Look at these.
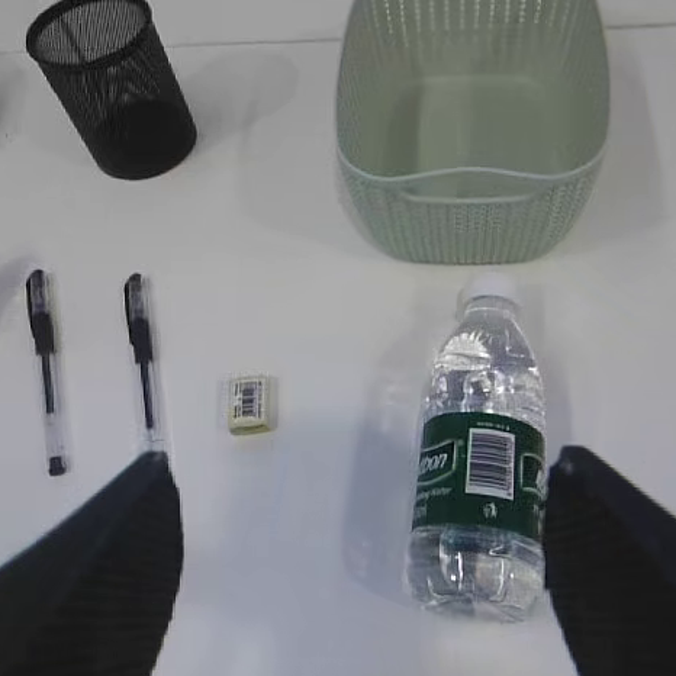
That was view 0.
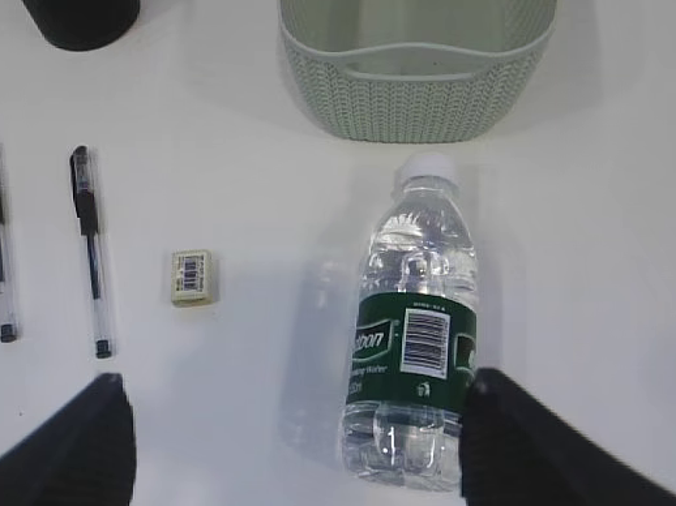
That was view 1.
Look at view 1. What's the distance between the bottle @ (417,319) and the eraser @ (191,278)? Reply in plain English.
Just about 14.0 cm.

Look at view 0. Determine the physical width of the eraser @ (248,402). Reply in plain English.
Around 2.8 cm across.

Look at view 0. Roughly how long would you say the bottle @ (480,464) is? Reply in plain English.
It measures roughly 17.1 cm.

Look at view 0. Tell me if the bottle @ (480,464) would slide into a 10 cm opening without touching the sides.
yes

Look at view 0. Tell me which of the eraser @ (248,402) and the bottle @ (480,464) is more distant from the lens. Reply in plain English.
The eraser sits farther back.

